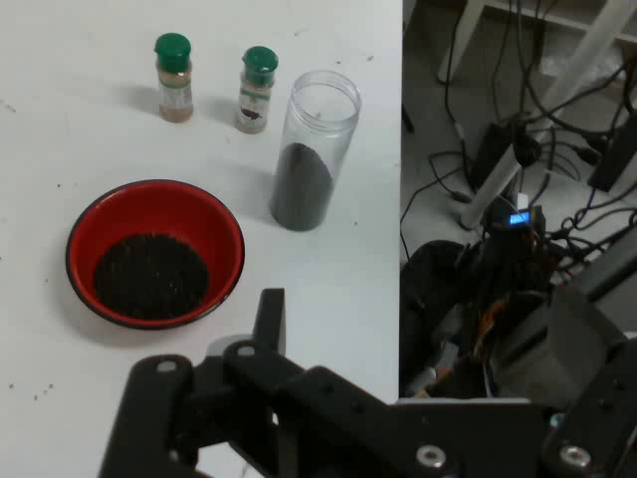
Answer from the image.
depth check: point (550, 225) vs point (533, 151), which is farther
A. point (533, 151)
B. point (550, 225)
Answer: B
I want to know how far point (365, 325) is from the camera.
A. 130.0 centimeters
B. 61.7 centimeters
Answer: B
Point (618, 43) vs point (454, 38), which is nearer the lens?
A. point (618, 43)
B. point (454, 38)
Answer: B
